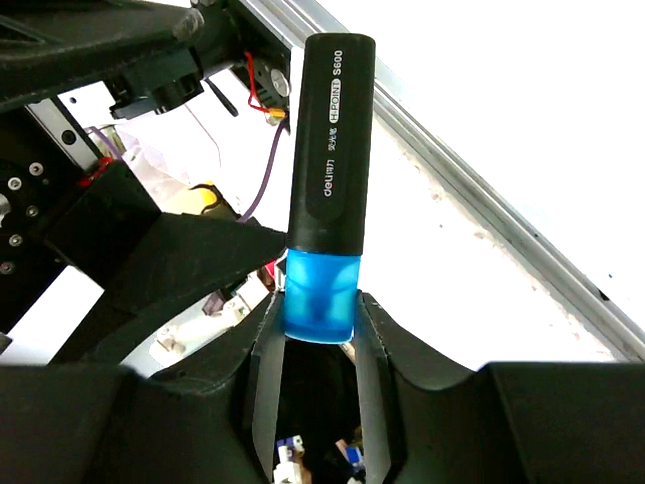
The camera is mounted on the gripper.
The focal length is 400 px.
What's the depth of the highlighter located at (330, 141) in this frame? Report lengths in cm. 13.0 centimetres
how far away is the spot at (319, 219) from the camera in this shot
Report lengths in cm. 13.2 centimetres
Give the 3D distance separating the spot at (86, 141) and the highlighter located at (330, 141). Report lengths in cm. 11.4 centimetres
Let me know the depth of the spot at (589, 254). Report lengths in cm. 25.3 centimetres
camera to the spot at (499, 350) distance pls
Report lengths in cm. 36.2 centimetres
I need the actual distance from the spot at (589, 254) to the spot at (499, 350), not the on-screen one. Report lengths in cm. 14.3 centimetres
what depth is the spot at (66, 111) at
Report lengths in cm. 16.0 centimetres
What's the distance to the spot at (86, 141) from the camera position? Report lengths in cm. 17.1 centimetres
